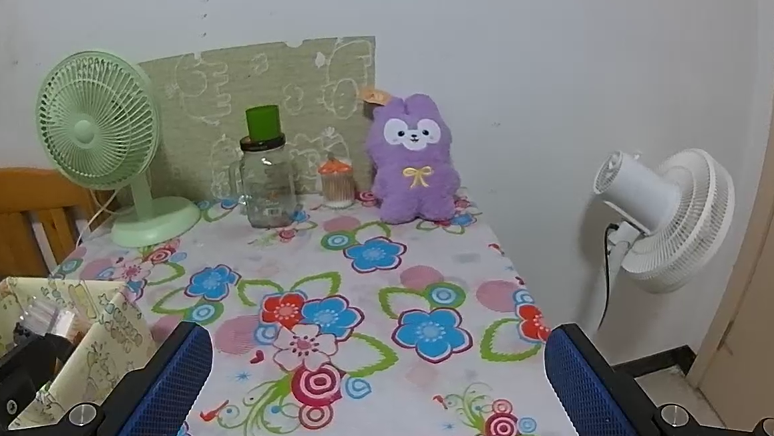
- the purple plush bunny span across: 0.119 meters.
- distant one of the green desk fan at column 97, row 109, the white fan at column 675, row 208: The white fan.
